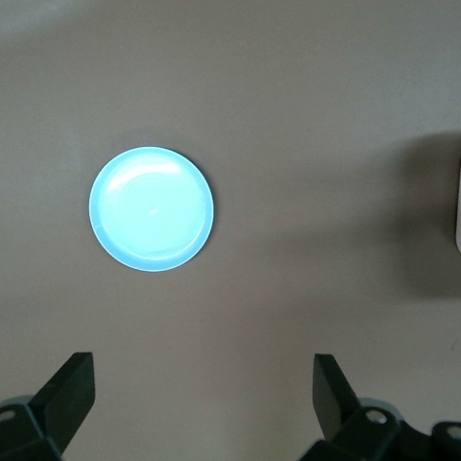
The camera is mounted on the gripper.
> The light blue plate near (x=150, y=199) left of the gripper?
yes
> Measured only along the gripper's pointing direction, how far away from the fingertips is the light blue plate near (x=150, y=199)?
The light blue plate near (x=150, y=199): 16.0 in.
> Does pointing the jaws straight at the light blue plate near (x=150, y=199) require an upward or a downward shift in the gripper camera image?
Up from the camera's view.
